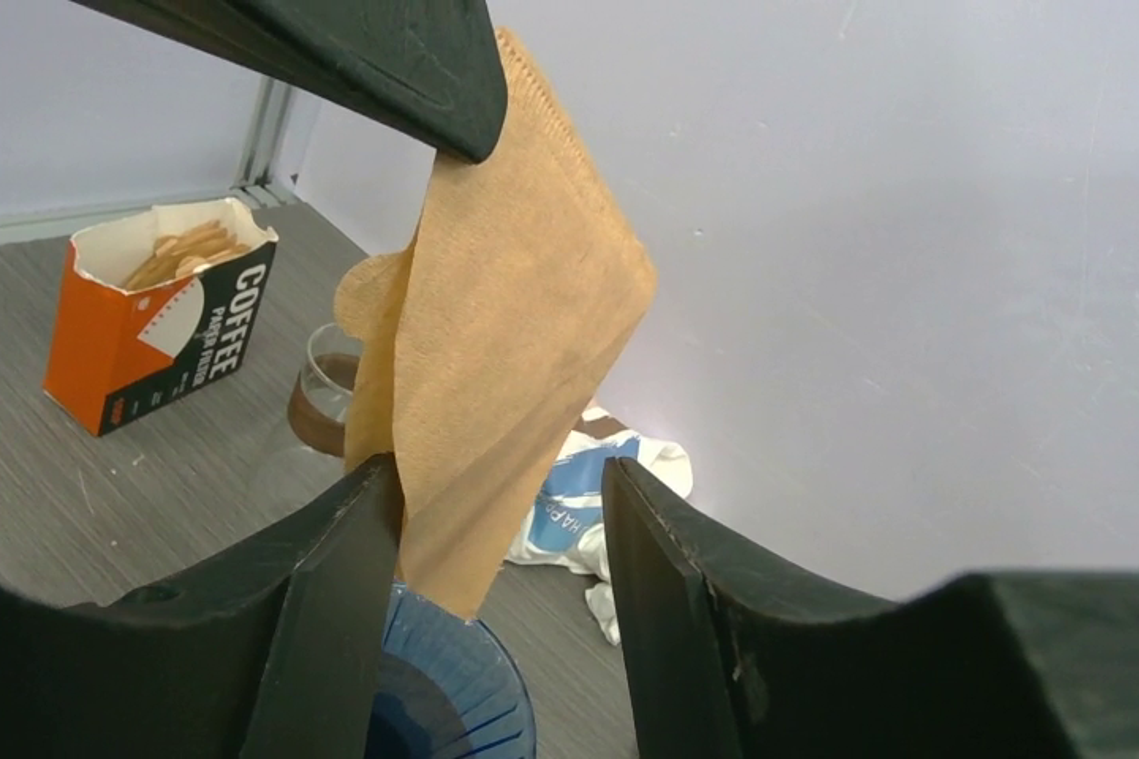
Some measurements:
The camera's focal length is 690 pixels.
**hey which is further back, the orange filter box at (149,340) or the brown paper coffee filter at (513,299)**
orange filter box

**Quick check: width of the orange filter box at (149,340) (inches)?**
5.3

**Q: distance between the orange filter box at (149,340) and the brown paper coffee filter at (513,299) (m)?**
0.380

